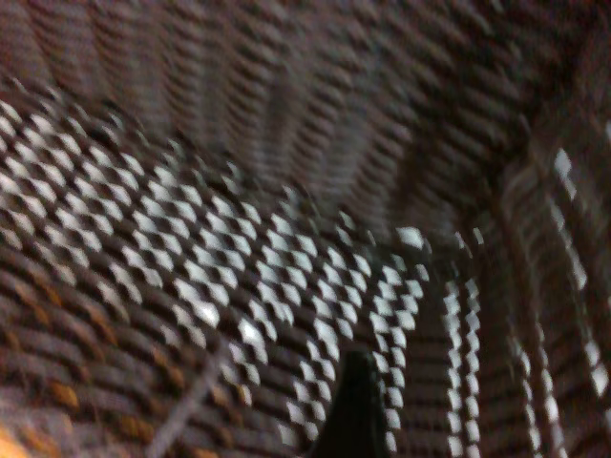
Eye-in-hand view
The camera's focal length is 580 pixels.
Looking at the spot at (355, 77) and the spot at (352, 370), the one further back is the spot at (355, 77).
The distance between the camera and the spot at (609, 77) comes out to 5.9in.
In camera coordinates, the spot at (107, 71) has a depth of 8.4in.
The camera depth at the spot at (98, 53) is 8.2in.
